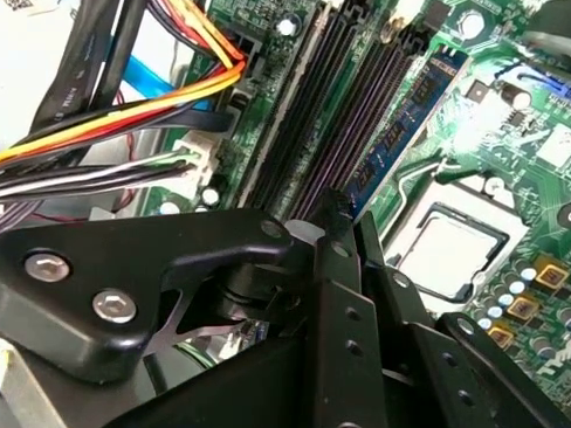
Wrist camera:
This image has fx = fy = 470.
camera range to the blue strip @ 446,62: 0.142 m.
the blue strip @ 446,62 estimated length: 0.059 m.
